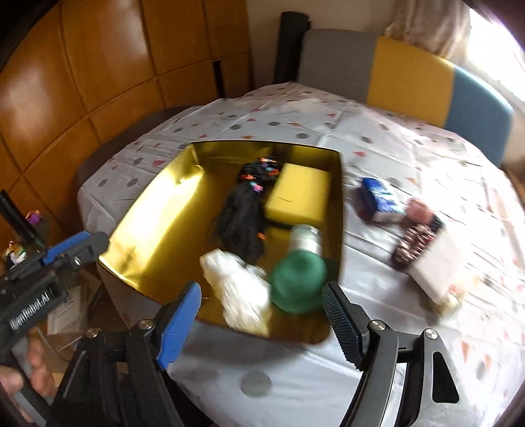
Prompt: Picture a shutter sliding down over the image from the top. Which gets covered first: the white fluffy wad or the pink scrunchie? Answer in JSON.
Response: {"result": "the pink scrunchie"}

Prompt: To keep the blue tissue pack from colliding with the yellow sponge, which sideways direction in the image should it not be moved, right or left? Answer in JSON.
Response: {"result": "left"}

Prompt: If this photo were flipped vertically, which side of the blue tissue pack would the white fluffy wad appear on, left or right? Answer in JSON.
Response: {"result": "left"}

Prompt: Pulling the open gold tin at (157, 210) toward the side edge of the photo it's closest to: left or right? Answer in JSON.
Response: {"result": "left"}

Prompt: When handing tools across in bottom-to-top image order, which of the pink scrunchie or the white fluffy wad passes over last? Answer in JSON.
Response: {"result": "the pink scrunchie"}

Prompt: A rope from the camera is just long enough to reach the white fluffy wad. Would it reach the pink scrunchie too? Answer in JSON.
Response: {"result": "no"}

